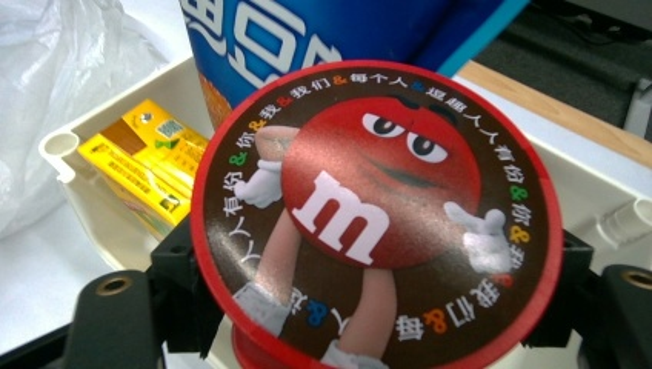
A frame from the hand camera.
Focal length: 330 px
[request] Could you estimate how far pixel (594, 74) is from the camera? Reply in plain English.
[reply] 150.5cm from the camera.
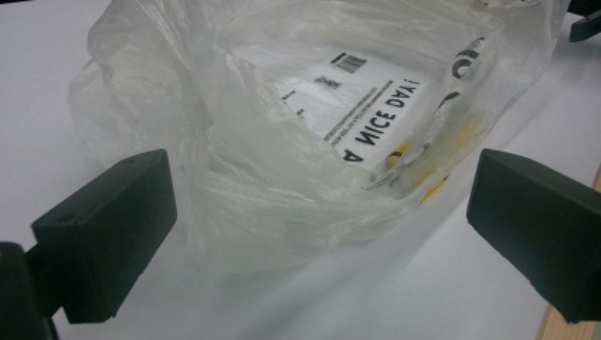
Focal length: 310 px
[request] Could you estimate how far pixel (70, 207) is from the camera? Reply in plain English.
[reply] 6.2cm from the camera.
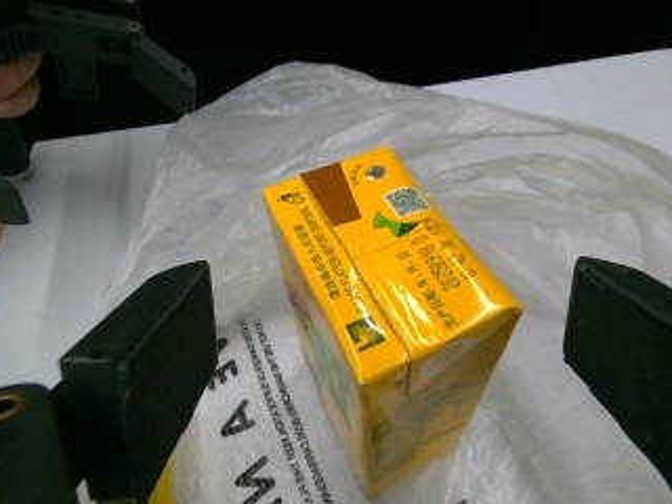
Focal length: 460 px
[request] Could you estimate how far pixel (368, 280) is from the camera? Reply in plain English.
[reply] 10.4cm from the camera.
